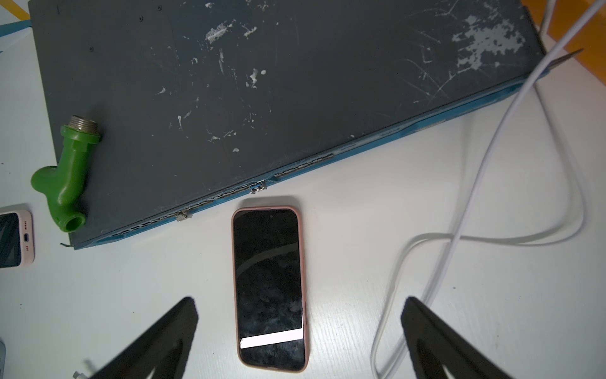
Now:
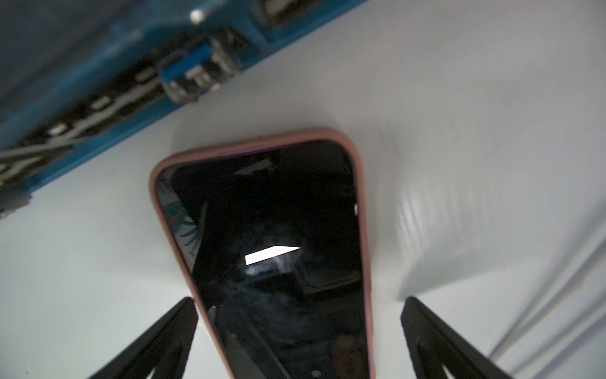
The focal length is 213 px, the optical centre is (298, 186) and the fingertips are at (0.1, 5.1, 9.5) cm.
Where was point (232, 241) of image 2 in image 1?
[253, 242]
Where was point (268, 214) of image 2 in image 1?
[268, 232]
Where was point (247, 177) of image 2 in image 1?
[263, 218]
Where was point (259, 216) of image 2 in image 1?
[265, 232]
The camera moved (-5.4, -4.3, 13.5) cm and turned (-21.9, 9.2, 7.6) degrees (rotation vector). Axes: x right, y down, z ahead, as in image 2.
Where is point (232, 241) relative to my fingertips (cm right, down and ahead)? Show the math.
In image 1: (253, 242)
Lens distortion: small, but non-square pixels can throw off triangulation
Depth by eye ≈ 8.5 cm
Right of the camera ≈ -2.6 cm
Down from the camera ≈ 2.0 cm
From the fingertips = (right, down, depth) - fingertips = (-2.6, 2.0, 8.5) - (0.1, 5.1, 9.5) = (-2.7, -3.1, -1.0) cm
If I closed now, would that point be between the fingertips? no
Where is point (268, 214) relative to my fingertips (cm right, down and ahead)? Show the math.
In image 1: (268, 232)
Lens distortion: small, but non-square pixels can throw off triangulation
Depth by eye ≈ 8.1 cm
Right of the camera = (x - centre x) · depth / focal length = (268 - 298) · 8.1 / 213 = -1.1 cm
Down from the camera = (y - centre y) · depth / focal length = (214 - 186) · 8.1 / 213 = 1.1 cm
From the fingertips = (right, down, depth) - fingertips = (-1.1, 1.1, 8.1) - (0.1, 5.1, 9.5) = (-1.2, -4.0, -1.4) cm
If I closed now, would that point be between the fingertips? no
